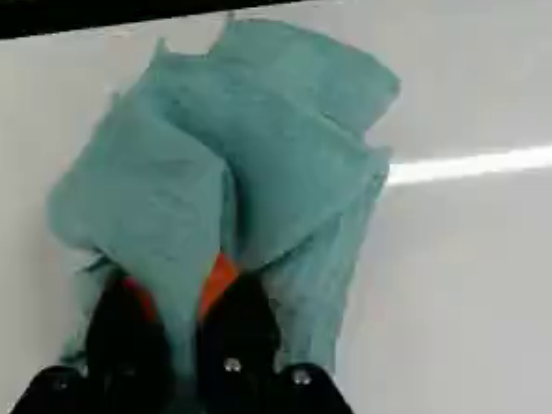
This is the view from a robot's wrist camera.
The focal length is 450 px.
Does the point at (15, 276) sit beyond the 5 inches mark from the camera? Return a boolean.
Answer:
True
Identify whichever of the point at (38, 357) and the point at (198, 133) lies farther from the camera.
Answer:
The point at (38, 357)
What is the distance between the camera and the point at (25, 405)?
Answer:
4.2 inches
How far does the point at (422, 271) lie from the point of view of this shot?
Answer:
9.2 inches
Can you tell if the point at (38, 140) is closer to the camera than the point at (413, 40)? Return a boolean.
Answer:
True
